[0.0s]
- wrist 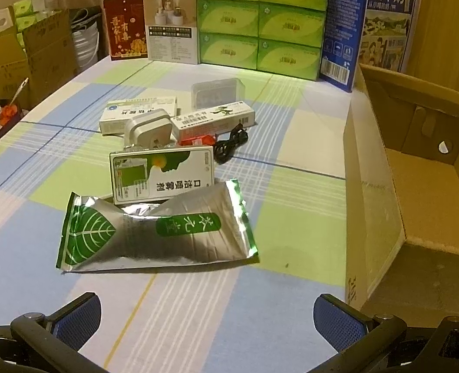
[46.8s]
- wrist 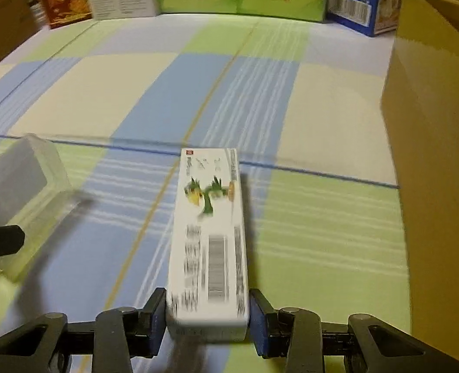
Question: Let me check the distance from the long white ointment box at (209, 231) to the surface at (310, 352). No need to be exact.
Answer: 4 in

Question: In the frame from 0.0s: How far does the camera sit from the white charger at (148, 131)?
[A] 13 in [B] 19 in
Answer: [B] 19 in

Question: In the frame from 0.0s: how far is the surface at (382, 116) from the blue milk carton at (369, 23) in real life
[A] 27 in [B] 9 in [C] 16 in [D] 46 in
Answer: [B] 9 in

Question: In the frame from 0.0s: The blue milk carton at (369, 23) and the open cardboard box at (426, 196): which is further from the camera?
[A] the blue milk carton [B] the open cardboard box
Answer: [A] the blue milk carton

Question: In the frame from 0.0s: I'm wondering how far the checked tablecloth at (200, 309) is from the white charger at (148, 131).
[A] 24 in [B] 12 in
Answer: [B] 12 in

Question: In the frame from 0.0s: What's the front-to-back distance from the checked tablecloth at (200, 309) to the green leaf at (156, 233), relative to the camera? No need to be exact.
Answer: 2 in

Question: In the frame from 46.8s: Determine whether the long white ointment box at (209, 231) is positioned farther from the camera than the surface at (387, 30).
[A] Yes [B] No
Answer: [B] No

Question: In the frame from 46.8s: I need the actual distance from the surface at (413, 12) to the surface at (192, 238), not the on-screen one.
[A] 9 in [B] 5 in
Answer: [A] 9 in

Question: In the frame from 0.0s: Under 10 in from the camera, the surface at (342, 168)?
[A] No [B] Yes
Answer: [A] No

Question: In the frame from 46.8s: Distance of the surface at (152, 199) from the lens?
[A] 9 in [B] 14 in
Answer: [A] 9 in

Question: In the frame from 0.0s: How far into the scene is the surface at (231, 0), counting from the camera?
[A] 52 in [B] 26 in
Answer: [B] 26 in

